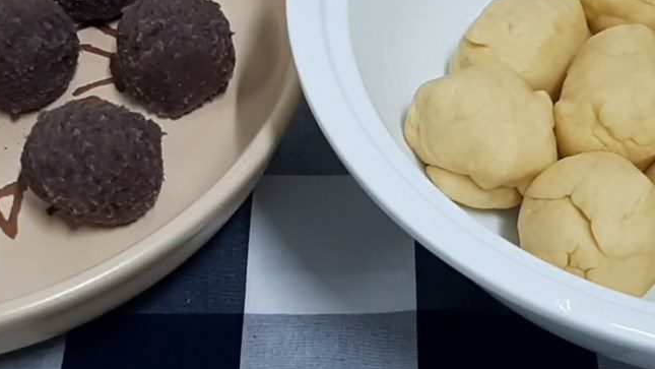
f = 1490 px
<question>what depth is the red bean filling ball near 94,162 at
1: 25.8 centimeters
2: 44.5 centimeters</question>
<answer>2</answer>
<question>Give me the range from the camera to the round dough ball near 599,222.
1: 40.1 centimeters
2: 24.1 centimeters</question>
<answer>1</answer>
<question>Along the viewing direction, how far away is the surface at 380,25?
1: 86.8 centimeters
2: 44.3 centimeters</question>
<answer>2</answer>
